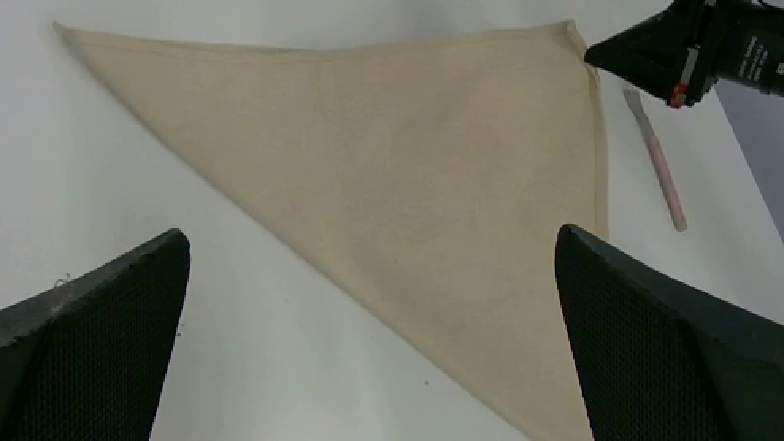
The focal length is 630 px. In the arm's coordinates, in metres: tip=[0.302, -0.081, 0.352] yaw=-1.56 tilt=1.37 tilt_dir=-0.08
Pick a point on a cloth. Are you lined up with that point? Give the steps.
Cloth: pixel (421, 168)
Spot straight below the gripper: (171, 390)
Gap right in the picture ≈ 0.200 m
Gap up in the picture ≈ 0.208 m
Picture right, in the arm's axes = (cos(yaw), sin(yaw)) = (cos(-1.56), sin(-1.56)) = (0.011, -1.000)
Picture up, in the arm's axes = (-sin(yaw), cos(yaw)) = (1.000, 0.011)
Move = gap right * picture right + gap up * picture up = 0.200 * (0.011, -1.000) + 0.208 * (1.000, 0.011) = (0.210, -0.198) m
Target = tip + move = (0.302, -0.081) + (0.210, -0.198) = (0.512, -0.279) m
Length of the move = sqrt(0.210^2 + (-0.198)^2) = 0.289 m
Lined up (within 0.02 m)? 0.289 >= 0.02, so no
